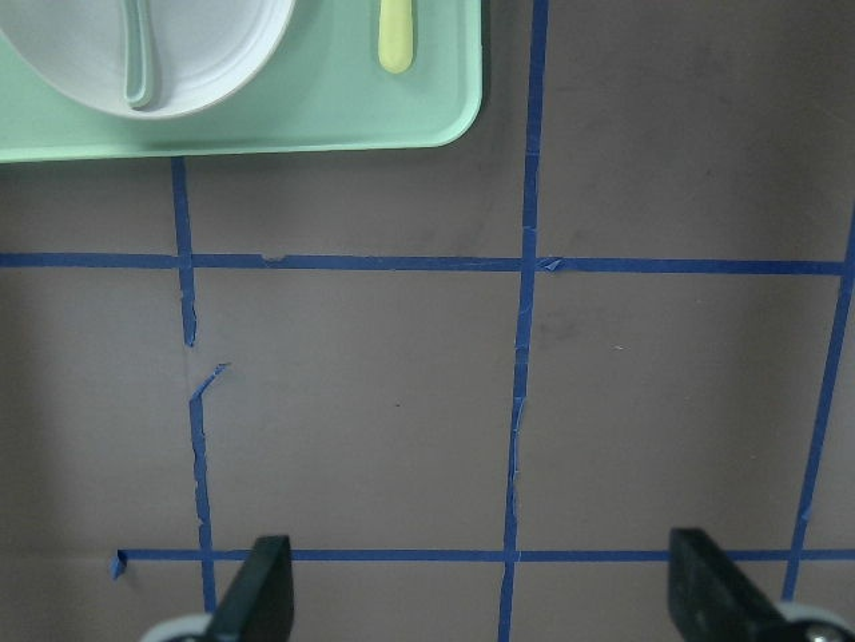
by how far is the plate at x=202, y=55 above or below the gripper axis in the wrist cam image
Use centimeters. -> 20.3 up
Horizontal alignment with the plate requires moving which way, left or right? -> left
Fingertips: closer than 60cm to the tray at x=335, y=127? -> yes
